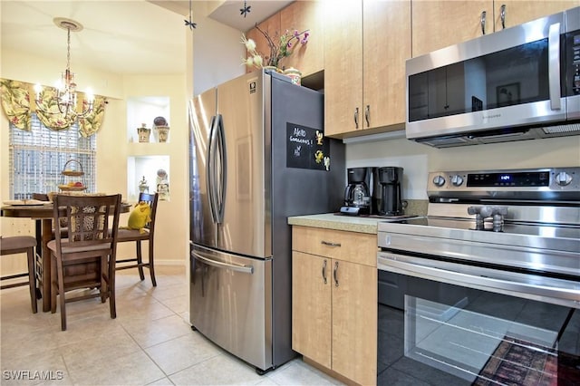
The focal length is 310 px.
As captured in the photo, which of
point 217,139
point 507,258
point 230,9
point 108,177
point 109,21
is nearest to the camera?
point 507,258

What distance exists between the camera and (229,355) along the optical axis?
206 cm

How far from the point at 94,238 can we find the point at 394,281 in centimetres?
251

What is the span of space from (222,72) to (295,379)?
2.34 meters

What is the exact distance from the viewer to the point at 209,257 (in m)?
2.13

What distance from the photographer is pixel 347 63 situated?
76.5 inches

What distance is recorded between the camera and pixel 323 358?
1754 mm

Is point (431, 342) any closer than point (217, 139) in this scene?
Yes

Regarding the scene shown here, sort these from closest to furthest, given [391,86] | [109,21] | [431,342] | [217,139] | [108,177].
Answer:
[431,342], [391,86], [217,139], [109,21], [108,177]

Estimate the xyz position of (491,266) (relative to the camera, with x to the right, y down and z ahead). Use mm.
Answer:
(751, 275, 1170)

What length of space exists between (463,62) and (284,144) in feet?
3.26

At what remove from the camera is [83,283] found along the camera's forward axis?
2.80 m

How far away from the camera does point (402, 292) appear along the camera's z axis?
4.66ft

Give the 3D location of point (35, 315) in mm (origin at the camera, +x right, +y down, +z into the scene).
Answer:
(-2198, 1062, 2715)

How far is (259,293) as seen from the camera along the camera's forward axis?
183 centimetres

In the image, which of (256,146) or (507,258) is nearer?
(507,258)

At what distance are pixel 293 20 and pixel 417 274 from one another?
1.97 m

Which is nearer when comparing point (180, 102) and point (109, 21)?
point (109, 21)

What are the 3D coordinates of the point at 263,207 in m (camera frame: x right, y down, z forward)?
(-0.15, 0.09, 1.81)

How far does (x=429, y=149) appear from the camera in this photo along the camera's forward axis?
1922 millimetres

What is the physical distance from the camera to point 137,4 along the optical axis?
272 cm

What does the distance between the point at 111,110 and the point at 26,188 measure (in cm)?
144

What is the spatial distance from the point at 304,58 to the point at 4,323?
3.15 metres
